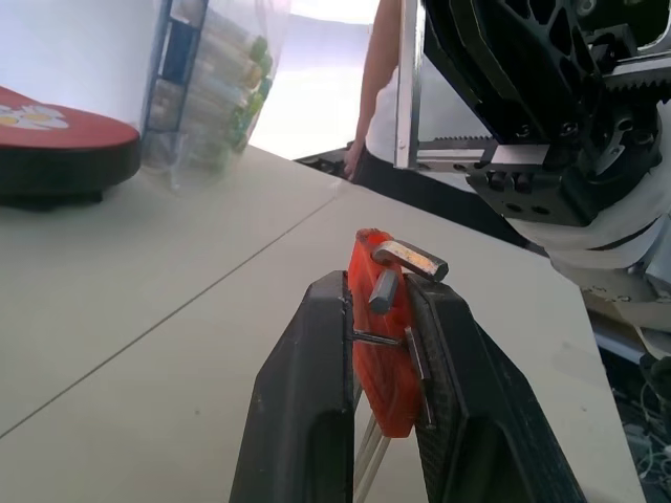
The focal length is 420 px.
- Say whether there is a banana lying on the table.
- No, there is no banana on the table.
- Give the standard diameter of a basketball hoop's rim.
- 18 inches (about 46 cm)
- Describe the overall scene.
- A black two-fingered gripper holds a red-orange item with metal pieces above a pale table. A second robot arm with a black and silver gripper reaches in from the right. A round red and black object and a clear plastic package sit at the back left.
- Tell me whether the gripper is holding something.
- Yes, it is.
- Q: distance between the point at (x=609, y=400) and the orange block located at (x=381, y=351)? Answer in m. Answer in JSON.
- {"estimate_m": 0.414}
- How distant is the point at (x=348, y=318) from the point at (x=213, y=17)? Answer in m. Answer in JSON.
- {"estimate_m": 0.589}
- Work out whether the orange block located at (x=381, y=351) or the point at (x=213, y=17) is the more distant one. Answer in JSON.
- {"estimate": "point at (x=213, y=17)"}
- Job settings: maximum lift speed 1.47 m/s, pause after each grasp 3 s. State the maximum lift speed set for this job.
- 1.47 m/s
